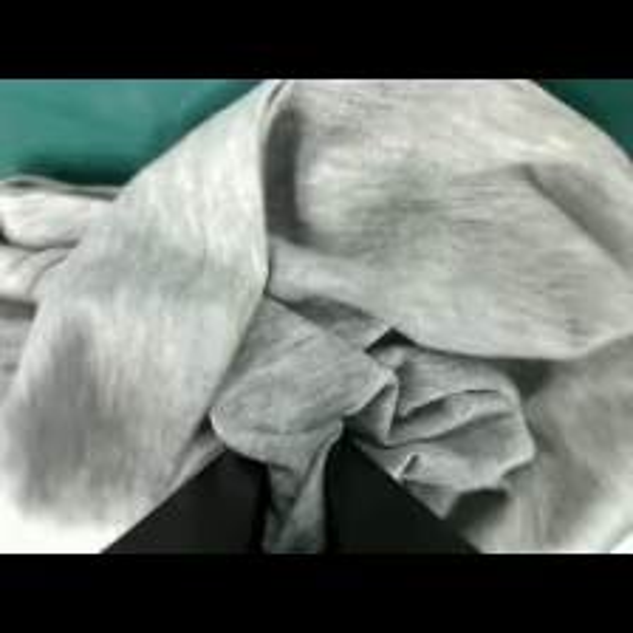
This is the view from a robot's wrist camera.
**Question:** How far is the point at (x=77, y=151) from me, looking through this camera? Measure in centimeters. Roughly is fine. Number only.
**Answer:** 15

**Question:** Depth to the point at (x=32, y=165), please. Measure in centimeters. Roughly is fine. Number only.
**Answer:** 15

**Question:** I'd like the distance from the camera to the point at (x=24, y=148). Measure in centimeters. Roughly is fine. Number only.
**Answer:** 15

